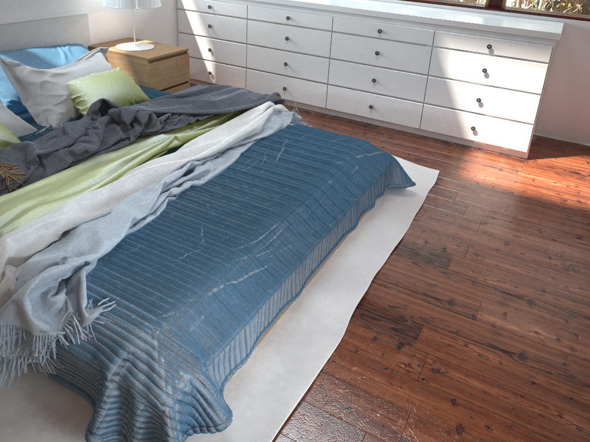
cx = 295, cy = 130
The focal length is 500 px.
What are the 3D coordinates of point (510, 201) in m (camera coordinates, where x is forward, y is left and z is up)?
(2.91, -1.24, -0.41)

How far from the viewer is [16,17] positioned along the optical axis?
323 centimetres

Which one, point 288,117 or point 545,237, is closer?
point 545,237

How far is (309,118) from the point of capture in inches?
159

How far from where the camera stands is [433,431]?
152 cm

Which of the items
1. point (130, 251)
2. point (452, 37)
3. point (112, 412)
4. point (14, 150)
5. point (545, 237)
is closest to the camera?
point (112, 412)

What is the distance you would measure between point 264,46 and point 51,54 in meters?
1.63

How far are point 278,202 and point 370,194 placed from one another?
0.64m

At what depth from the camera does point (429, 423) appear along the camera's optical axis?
1542mm

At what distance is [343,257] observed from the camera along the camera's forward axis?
228 cm

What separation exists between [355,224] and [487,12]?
7.55 feet

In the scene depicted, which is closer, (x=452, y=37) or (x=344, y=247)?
(x=344, y=247)

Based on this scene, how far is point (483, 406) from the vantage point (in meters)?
1.61

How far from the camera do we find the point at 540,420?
1.57 m

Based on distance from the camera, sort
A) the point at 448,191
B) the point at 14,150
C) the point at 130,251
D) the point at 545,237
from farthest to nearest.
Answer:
1. the point at 448,191
2. the point at 545,237
3. the point at 14,150
4. the point at 130,251

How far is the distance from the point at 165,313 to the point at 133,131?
119 centimetres

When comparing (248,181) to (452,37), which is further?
(452,37)

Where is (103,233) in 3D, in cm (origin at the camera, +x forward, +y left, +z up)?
(171, 65, -35)

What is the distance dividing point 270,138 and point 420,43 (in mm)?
1451

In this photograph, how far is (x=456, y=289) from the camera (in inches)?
84.3

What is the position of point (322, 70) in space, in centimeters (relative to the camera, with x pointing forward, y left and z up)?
(401, -22, 47)

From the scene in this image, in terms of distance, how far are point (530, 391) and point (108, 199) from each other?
65.8 inches

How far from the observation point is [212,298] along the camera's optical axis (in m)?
1.61
